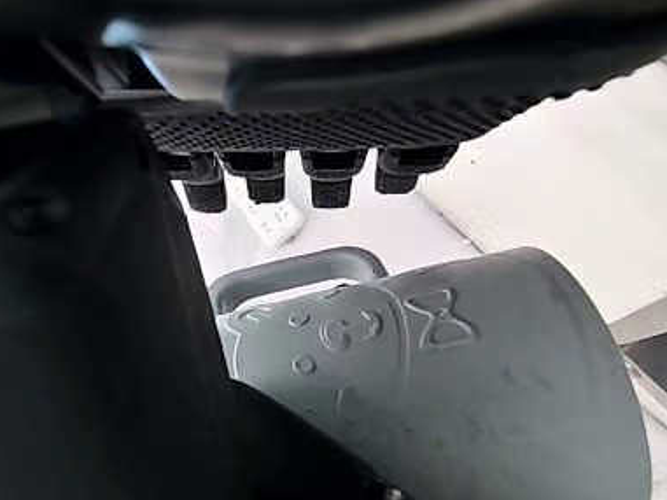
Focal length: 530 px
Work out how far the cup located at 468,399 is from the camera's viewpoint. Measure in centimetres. 10.0 cm
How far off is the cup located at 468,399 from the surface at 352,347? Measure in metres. 0.023 m
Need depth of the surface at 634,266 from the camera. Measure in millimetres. 400 mm
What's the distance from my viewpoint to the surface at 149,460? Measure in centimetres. 5.1 cm
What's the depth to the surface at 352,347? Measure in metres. 0.104 m
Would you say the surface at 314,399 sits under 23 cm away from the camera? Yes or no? yes
